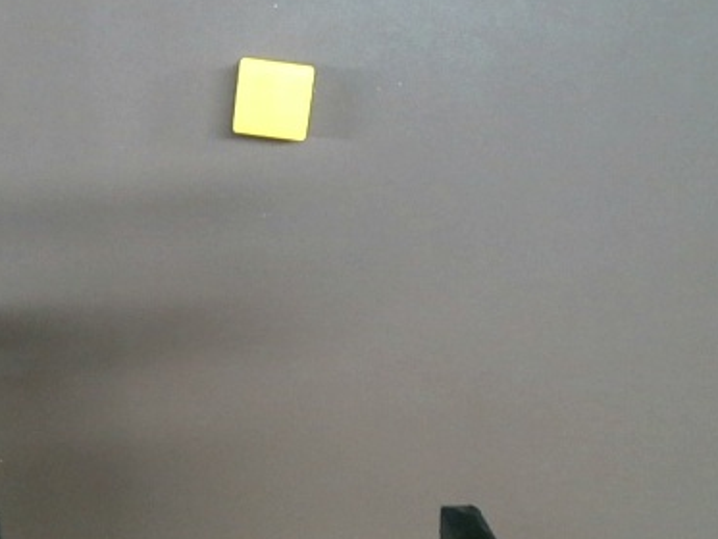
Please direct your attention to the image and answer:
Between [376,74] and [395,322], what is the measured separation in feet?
0.627

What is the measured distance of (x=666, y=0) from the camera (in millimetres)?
554

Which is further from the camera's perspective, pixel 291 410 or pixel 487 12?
pixel 291 410

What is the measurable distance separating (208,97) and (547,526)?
0.450m

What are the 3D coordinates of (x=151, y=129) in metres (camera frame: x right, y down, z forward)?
(-0.155, -0.104, 0.538)

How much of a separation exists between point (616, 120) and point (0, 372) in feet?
1.691

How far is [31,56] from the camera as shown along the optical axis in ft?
1.693

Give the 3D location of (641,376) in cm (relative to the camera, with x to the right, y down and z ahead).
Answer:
(22.4, 8.5, 62.6)

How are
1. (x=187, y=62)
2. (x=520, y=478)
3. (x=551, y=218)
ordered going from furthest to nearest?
(x=520, y=478) > (x=551, y=218) > (x=187, y=62)

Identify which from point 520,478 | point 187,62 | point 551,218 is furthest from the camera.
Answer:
point 520,478

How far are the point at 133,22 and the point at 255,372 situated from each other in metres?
0.283

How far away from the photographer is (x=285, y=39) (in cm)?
53.3

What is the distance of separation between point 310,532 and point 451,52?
0.404 metres

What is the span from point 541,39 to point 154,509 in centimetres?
48.1

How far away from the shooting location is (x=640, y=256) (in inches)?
23.65

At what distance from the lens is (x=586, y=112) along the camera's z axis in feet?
1.865

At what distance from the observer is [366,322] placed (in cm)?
59.2

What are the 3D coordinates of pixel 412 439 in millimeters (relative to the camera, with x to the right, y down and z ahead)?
(42, 139, 622)

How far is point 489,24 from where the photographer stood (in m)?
0.545

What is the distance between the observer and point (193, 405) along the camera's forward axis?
596 millimetres

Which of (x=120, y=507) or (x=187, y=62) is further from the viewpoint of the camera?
(x=120, y=507)

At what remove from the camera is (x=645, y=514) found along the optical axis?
0.659 m

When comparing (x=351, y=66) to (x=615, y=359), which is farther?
(x=615, y=359)
